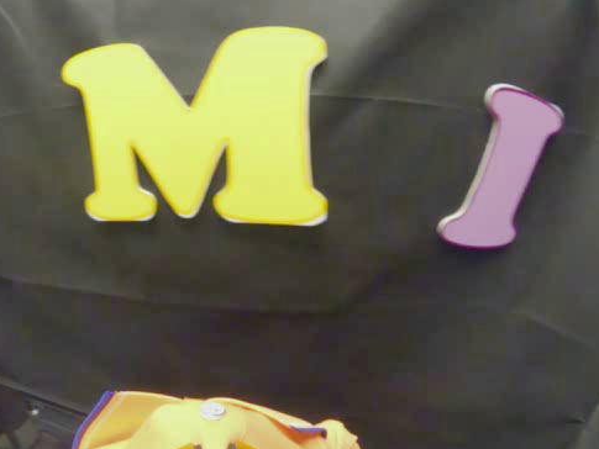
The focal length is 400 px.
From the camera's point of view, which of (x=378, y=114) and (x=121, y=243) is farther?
(x=121, y=243)

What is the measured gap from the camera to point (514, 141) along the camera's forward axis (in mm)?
478

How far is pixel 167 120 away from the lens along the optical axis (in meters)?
0.50

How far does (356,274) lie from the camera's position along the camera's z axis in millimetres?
576

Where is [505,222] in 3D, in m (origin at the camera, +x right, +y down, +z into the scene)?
(0.301, -0.016, 0.522)

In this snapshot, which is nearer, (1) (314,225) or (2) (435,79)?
(2) (435,79)

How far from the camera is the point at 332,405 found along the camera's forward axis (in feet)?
2.26

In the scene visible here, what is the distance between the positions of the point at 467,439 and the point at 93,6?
1.14 meters

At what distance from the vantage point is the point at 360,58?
45.7 centimetres

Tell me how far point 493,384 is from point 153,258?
66.5 centimetres

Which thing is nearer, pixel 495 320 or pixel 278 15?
pixel 278 15

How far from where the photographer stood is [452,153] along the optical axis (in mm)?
496

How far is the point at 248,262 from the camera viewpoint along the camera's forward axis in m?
0.58

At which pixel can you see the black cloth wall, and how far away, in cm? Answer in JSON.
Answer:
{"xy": [284, 334], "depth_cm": 62.6}

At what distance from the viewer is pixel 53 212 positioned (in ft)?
1.86

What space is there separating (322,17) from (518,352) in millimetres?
667

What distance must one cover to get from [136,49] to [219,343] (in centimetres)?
55.1

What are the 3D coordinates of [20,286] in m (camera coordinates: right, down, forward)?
(-0.542, 0.123, 0.633)
